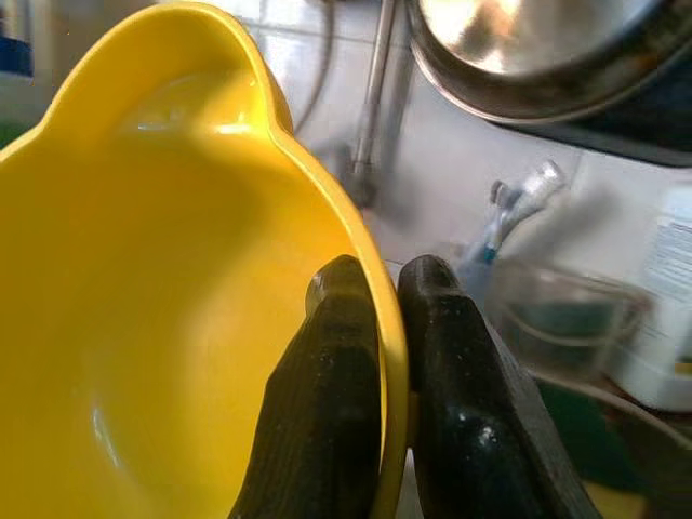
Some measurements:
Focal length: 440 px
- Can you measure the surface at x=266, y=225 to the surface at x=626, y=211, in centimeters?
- About 43 cm.
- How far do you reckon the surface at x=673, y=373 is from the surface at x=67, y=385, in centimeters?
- roughly 43 cm
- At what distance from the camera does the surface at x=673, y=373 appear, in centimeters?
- The camera is 36 cm from the surface at x=673, y=373.
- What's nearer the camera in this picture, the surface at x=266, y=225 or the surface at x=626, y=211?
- Pretty sure it's the surface at x=266, y=225.
